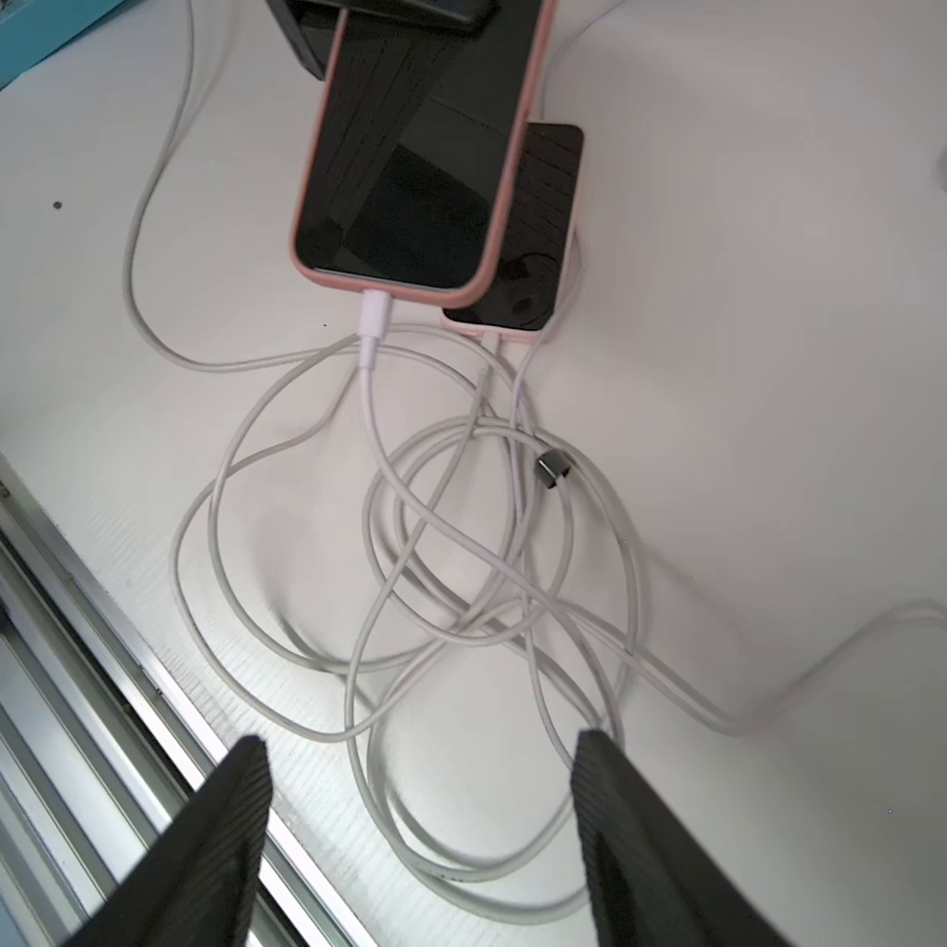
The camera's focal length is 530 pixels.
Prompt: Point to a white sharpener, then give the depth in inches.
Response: I can't see the white sharpener here.

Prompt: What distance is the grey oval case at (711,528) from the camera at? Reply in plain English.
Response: The camera can't see the grey oval case from here.

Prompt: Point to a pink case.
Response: (415,156)

